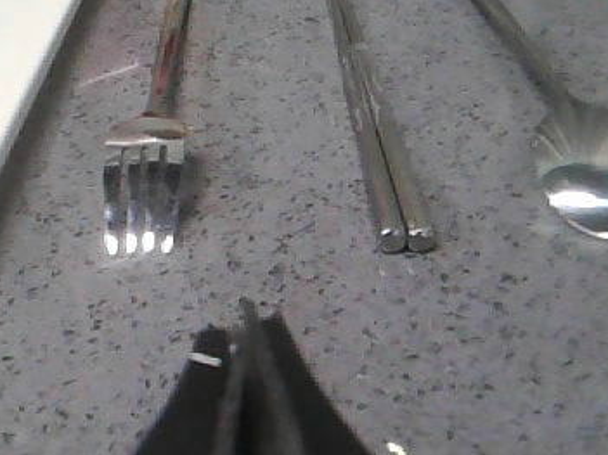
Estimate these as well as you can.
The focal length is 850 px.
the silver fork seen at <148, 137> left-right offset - 0.026 m to the left.
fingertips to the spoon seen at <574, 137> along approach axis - 0.131 m.
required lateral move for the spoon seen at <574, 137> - Right.
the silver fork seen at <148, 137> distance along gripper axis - 0.119 m.
